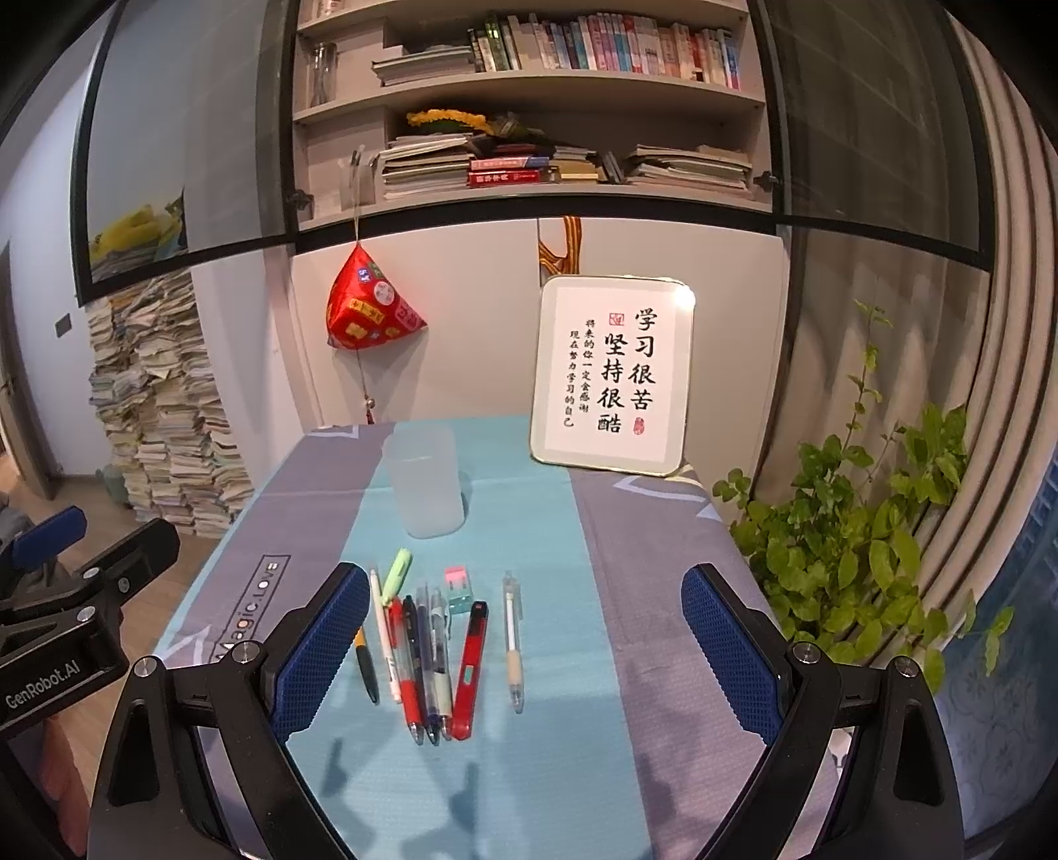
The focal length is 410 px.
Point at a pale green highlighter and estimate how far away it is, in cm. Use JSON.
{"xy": [399, 567], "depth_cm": 35.3}
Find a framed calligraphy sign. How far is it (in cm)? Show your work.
Location: (612, 374)
Edges: (535, 367), (690, 380)
Size in pixels = sqrt((690 - 535)^2 + (380 - 367)^2) = 156 px
Real size: about 19.2 cm
Distance = focal length * real size / size in pixels = 410 * 19.2 / 156 = 50.5 cm
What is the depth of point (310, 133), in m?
0.60
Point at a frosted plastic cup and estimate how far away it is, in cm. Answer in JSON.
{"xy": [427, 480], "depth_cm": 37.2}
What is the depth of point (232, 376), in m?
0.74
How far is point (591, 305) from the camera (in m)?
0.48
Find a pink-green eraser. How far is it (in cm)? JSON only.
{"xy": [458, 584], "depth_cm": 34.0}
